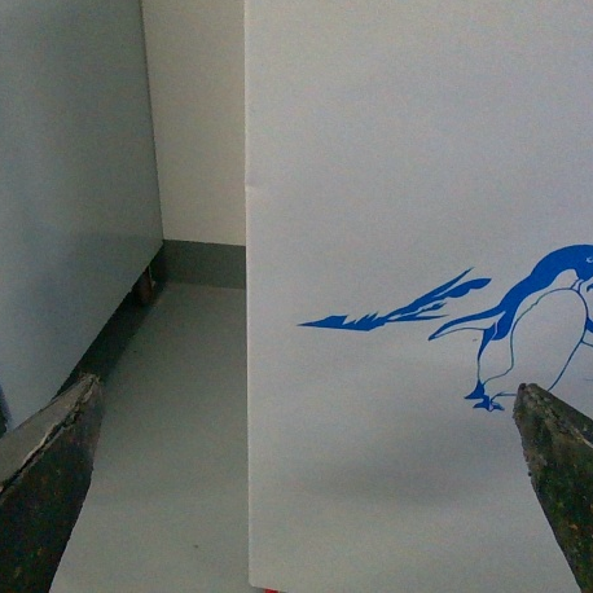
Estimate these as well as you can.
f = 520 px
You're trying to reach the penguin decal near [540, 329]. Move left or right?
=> right
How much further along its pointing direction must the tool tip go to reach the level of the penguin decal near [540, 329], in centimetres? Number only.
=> 19.3
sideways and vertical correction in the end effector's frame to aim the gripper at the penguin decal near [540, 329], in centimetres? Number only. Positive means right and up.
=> 16.8, -11.6
